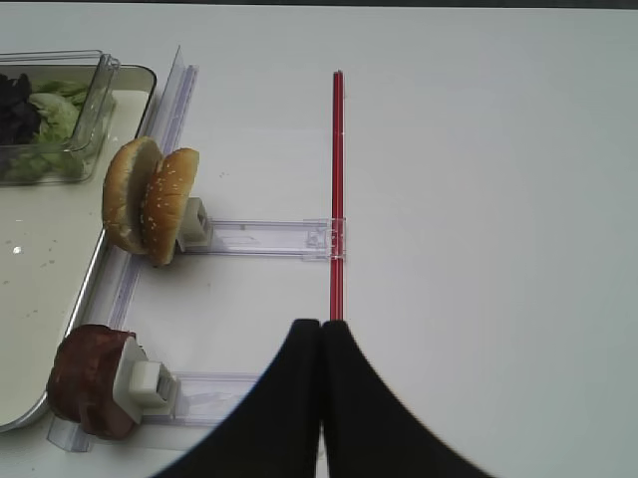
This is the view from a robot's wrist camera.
How far forward, along the gripper's axis, is the standing meat patties at x=85, y=393 from the tips of the jaws, in inches? Write numbers in words.
Five inches.
What vertical jog, in the gripper frame, puts the fingertips in line with the standing meat patties at x=85, y=393, in inches? Write numbers in words.
Five inches down.
Please report the distance between the fingertips and the red strip at x=338, y=179. Give it in inches. Write numbers in words.
Thirteen inches.
Measure the gap from the fingertips to the upright bun halves at x=151, y=204. Give it in inches. Write numbers in words.
Ten inches.
Sideways, where's the standing meat patties at x=85, y=393 compared to the fingertips, in inches? Write numbers in words.
Five inches left.
